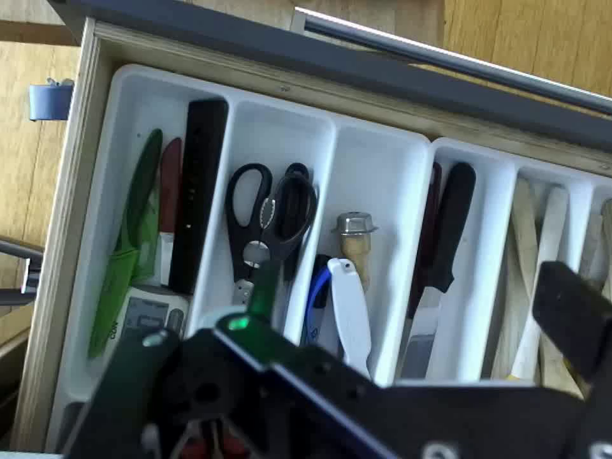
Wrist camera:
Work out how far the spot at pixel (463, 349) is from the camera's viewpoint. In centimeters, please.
47.1 centimeters from the camera.
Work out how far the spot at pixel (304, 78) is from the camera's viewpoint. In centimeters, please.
39.4 centimeters from the camera.
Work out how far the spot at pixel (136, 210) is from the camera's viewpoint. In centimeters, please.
42.3 centimeters from the camera.
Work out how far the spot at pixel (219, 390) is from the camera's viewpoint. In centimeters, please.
11.6 centimeters from the camera.
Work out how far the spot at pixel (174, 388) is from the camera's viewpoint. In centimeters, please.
10.5 centimeters from the camera.
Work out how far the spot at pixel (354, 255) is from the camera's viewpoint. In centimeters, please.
43.9 centimeters from the camera.
